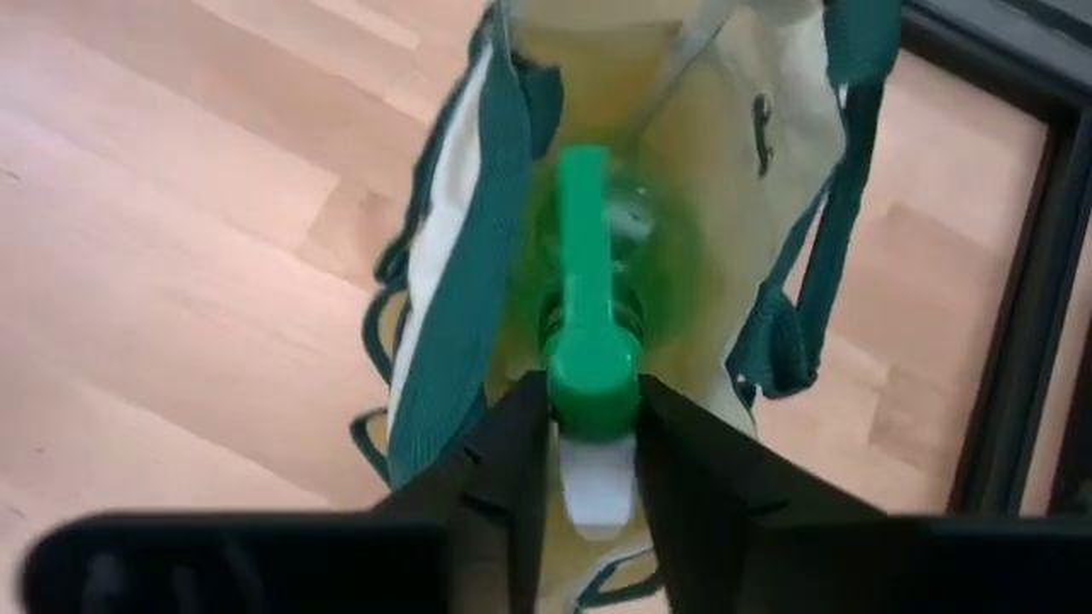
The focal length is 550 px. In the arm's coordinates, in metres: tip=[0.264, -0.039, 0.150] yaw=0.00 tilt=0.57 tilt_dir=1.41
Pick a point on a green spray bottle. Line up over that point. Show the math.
Green spray bottle: at (635, 256)
Where the gripper would land: (595, 398)
Gap right in the picture ≈ 0.016 m
Gap up in the picture ≈ 0.037 m
Picture right, in the arm's axes = (cos(yaw), sin(yaw)) = (cos(0.00), sin(0.00)) = (1.000, 0.000)
Picture up, in the arm's axes = (-sin(yaw), cos(yaw)) = (0.000, 1.000)
Move = gap right × picture right + gap up × picture up = 0.016 × (1.000, 0.000) + 0.037 × (0.000, 1.000) = (0.016, 0.037) m
Goal = tip + move = (0.264, -0.039) + (0.016, 0.037) = (0.280, -0.002) m
Length of the move = √(0.016² + 0.037²) = 0.040 m
Lined up to begin with (within 0.02 m)? 0.040 ≥ 0.02, so no
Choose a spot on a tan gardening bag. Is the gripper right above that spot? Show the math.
Tan gardening bag: at (447, 292)
Where the gripper would land: (595, 398)
Gap right in the picture ≈ -0.030 m
Gap up in the picture ≈ 0.023 m
Picture right, in the arm's axes = (cos(yaw), sin(yaw)) = (cos(0.00), sin(0.00)) = (1.000, 0.000)
Picture up, in the arm's axes = (-sin(yaw), cos(yaw)) = (0.000, 1.000)
Move = gap right × picture right + gap up × picture up = -0.030 × (1.000, 0.000) + 0.023 × (0.000, 1.000) = (-0.030, 0.023) m
Goal = tip + move = (0.264, -0.039) + (-0.030, 0.023) = (0.234, -0.016) m
Length of the move = √((-0.030)² + 0.023²) = 0.038 m
Lined up (within 0.02 m)? 0.038 ≥ 0.02, so no
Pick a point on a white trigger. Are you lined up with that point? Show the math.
White trigger: at (596, 495)
Where the gripper would land: (595, 398)
Gap right in the picture ≈ -0.001 m
Gap up in the picture ≈ -0.017 m
Picture right, in the arm's axes = (cos(yaw), sin(yaw)) = (cos(0.00), sin(0.00)) = (1.000, 0.000)
Picture up, in the arm's axes = (-sin(yaw), cos(yaw)) = (0.000, 1.000)
Move = gap right × picture right + gap up × picture up = -0.001 × (1.000, 0.000) + (-0.017) × (0.000, 1.000) = (-0.001, -0.017) m
Goal = tip + move = (0.264, -0.039) + (-0.001, -0.017) = (0.263, -0.056) m
Length of the move = √((-0.001)² + (-0.017)²) = 0.017 m
Lined up (within 0.02 m)? 0.017 < 0.02, so yes
